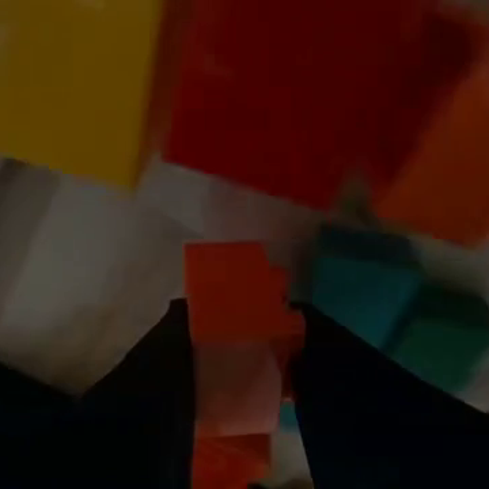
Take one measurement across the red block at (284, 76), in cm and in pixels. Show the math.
Real size ~ 3.3 cm
Edges: (183, 46), (383, 107)
Size in pixels = sqrt((383 - 183)**2 + (107 - 46)**2) = 209 px
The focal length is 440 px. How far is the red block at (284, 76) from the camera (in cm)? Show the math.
Depth = focal length * real size / size in pixels = 440 * 3.3 / 209 = 6.9 cm
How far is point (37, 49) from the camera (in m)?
0.072
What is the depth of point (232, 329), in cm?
8.3
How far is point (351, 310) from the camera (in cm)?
11.2
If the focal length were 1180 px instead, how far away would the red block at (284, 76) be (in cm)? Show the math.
Depth = focal length * real size / size in pixels = 1180 * 3.3 / 209 = 18.6 cm
